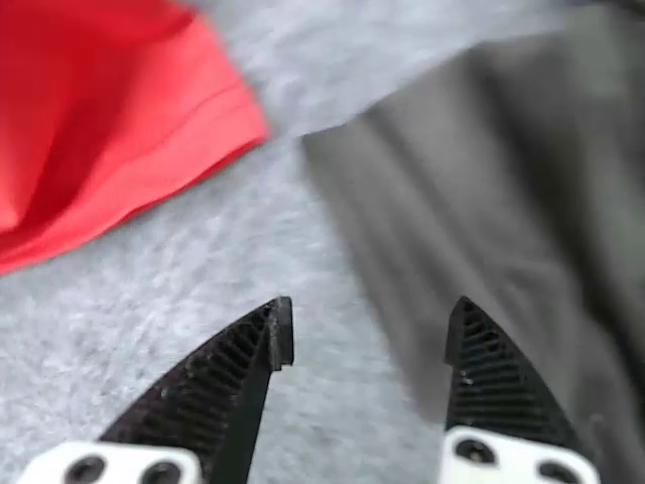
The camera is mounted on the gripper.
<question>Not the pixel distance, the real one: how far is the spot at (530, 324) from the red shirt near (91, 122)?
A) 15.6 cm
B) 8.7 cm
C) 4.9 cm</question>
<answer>A</answer>
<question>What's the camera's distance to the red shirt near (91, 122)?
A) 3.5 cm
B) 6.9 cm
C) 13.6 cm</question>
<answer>C</answer>
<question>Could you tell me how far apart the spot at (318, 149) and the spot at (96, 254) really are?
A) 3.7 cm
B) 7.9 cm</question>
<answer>B</answer>
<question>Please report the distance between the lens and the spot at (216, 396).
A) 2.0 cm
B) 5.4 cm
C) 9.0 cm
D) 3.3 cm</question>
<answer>C</answer>
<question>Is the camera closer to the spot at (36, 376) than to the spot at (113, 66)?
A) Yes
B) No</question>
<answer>B</answer>
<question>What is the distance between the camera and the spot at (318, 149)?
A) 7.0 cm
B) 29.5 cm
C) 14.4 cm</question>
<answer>C</answer>
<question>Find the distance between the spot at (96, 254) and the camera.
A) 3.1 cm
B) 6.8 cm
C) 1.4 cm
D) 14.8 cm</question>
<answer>D</answer>
